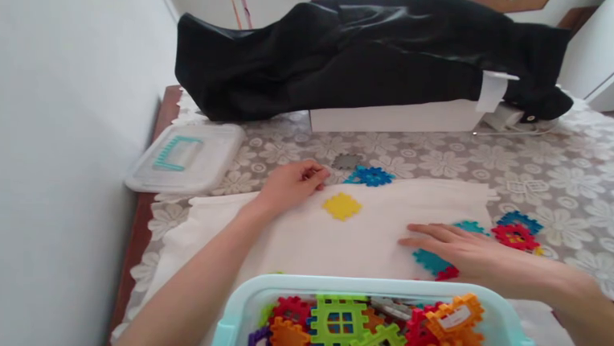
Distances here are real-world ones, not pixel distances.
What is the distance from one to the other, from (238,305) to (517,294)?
0.858 feet

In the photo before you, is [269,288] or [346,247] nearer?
[269,288]

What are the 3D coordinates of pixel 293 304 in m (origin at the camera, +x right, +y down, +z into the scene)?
(-0.016, 0.187, 0.248)

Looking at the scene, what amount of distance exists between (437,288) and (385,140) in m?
0.426

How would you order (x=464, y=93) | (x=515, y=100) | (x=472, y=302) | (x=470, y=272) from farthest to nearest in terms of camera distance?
(x=515, y=100) > (x=464, y=93) > (x=470, y=272) > (x=472, y=302)

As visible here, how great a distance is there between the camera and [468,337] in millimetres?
193

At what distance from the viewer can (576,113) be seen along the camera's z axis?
0.597 meters

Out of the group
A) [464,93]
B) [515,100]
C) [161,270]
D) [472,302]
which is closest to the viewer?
[472,302]

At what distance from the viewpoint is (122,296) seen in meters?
0.337

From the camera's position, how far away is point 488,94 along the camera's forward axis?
439mm

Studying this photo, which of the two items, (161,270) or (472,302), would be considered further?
(161,270)

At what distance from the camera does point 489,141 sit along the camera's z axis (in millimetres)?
530

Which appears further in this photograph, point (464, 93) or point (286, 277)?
point (464, 93)

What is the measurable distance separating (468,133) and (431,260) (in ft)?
1.287

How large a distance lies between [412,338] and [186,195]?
0.434m

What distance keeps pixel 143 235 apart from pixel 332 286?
14.02 inches

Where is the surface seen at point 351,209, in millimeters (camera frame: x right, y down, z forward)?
(72, 79, 403)

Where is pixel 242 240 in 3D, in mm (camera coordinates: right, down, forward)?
(-83, 116, 315)

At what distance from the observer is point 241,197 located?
0.429m

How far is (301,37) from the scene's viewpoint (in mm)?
481

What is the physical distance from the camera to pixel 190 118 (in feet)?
2.183

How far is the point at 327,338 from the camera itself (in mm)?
196

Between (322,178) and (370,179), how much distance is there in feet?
0.301
